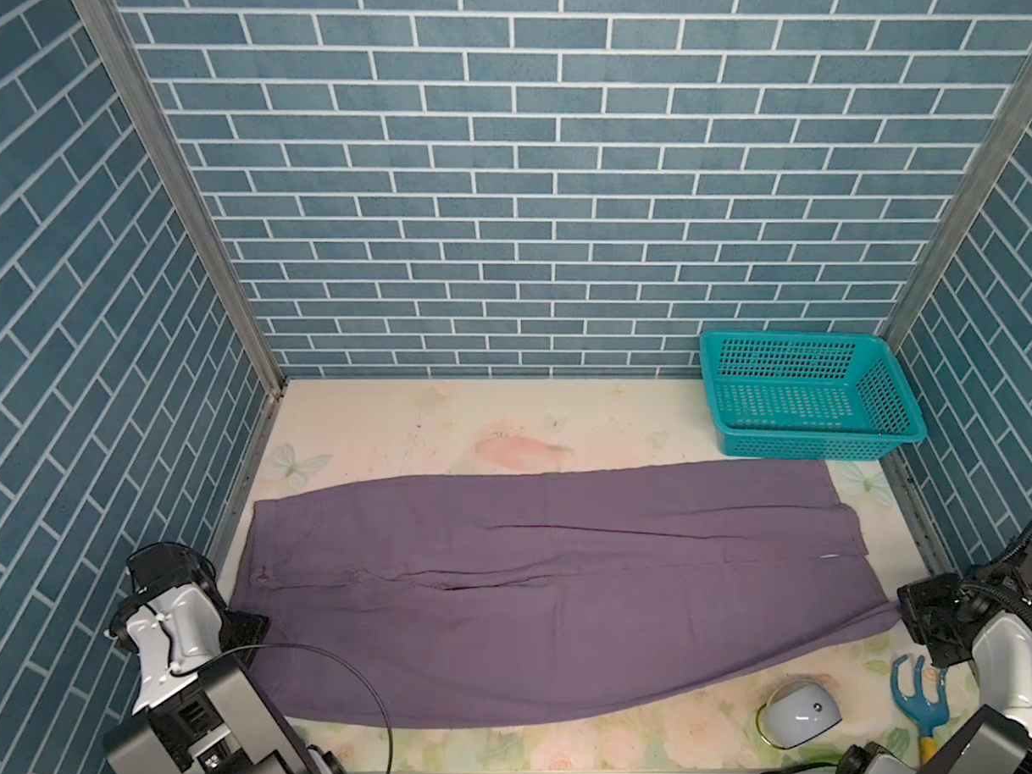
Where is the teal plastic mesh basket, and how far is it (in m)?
(767, 395), 1.217 m
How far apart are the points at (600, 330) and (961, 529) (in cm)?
69.3
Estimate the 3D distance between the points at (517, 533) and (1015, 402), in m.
0.75
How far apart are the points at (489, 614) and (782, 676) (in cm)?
42.4
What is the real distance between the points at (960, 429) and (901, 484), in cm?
16.9
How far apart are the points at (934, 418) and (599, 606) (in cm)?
67.0
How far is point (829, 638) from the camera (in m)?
0.84
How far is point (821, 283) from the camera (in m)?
1.10
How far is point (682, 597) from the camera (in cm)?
93.7
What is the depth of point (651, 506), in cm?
105.3
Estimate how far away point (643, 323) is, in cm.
116.6
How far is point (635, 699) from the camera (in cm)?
82.6
